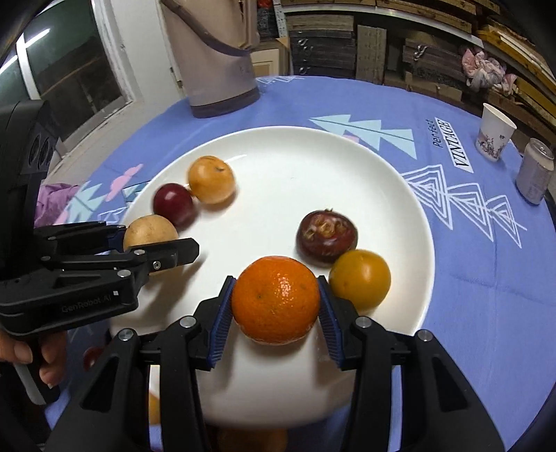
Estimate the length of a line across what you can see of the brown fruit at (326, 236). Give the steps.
Actual span ≈ 3.5 cm
Edges: (318, 261), (336, 212)
Span in the image = √((336 - 318)² + (261 - 212)²) = 52 px
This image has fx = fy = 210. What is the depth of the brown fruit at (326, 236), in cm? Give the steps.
Depth = focal length × actual span / span in the image = 210 × 3.5 / 52 = 14.1 cm
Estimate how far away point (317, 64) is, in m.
0.97
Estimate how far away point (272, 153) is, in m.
0.22
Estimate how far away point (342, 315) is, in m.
0.08
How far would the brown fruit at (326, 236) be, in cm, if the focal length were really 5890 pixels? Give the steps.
Depth = focal length × actual span / span in the image = 5890 × 3.5 / 52 = 396.4 cm
